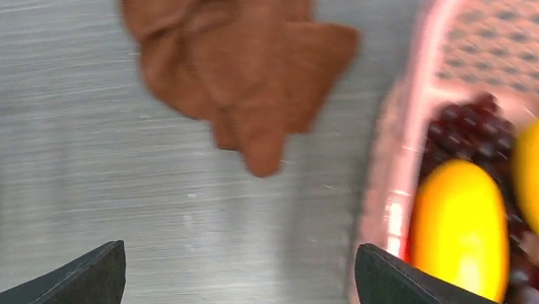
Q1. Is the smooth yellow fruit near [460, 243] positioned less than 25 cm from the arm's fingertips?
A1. yes

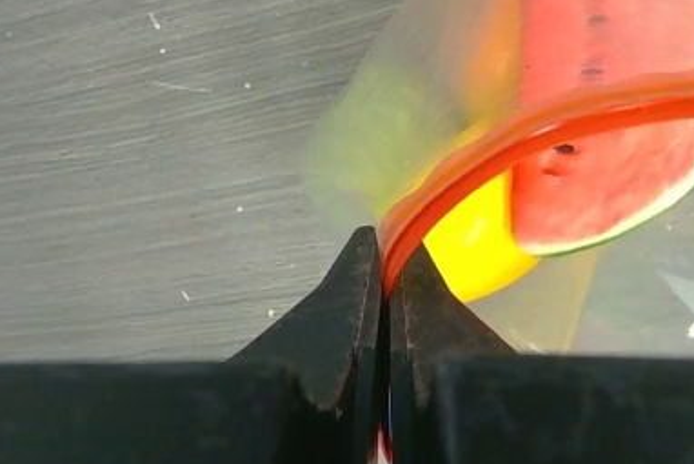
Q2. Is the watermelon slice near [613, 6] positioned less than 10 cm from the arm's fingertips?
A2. no

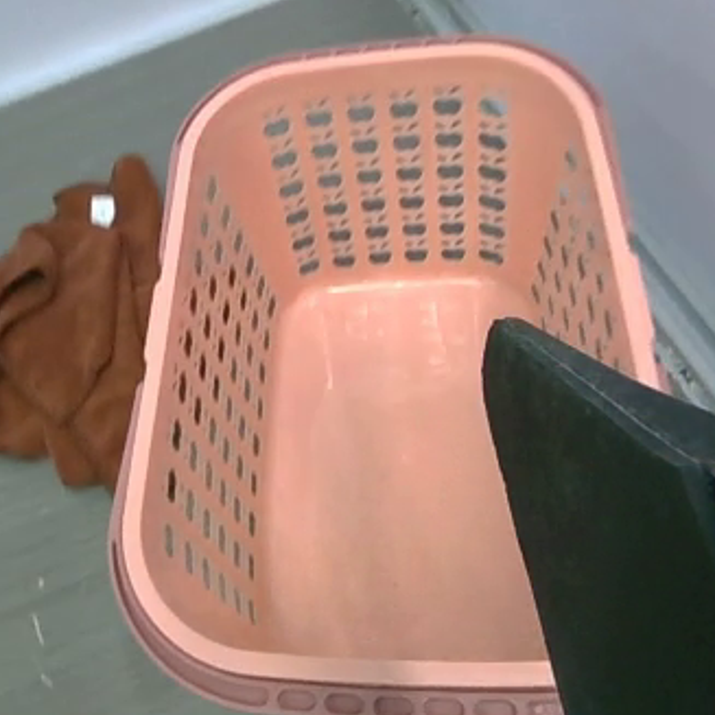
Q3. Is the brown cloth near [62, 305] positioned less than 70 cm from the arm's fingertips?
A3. yes

